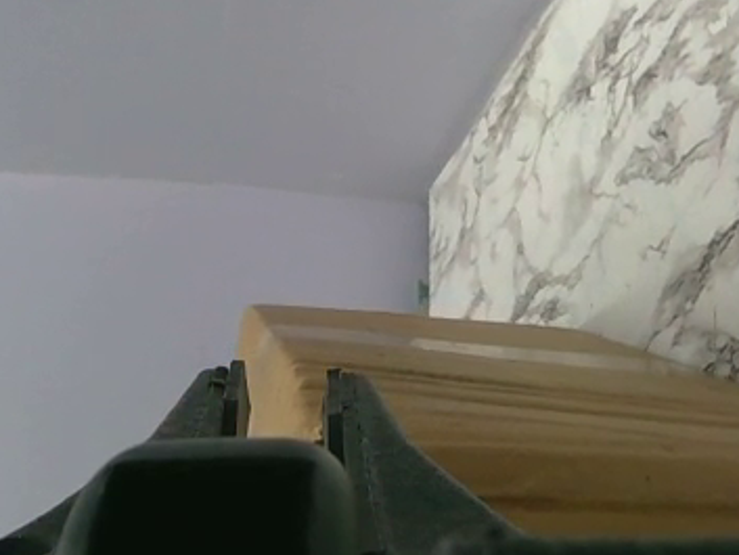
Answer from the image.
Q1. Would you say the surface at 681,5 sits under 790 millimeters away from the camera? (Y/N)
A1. Y.

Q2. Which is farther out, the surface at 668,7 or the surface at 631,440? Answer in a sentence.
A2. Of the surface at 668,7 and the surface at 631,440, the one farther from the camera is the surface at 668,7.

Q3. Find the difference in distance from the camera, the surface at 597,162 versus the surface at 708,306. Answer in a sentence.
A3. Subtracting the depth of the surface at 708,306 from that of the surface at 597,162 gives 123 millimeters.

